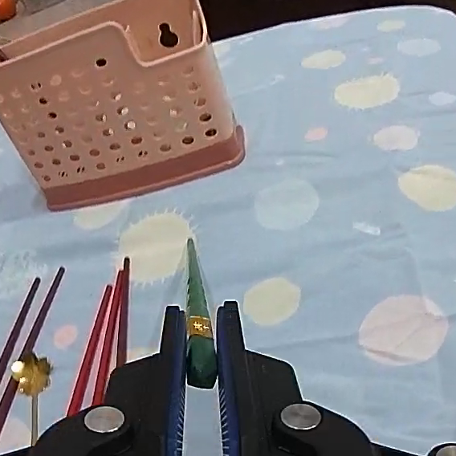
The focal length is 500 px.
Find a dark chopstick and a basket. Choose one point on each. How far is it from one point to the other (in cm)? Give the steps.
Dark chopstick: at (6, 353), depth ≈ 31.4 cm
Basket: at (112, 103), depth ≈ 36.4 cm
Gap across the image ≈ 19.1 cm
Depth gap = 36.4 − 31.4 = 5.0 cm
Total distance = √(gap across the image² + depth gap²) = √(19.1² + 5.0²) = 19.7 cm
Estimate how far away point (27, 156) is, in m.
0.405
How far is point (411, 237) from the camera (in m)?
0.285
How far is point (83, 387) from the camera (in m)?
0.277
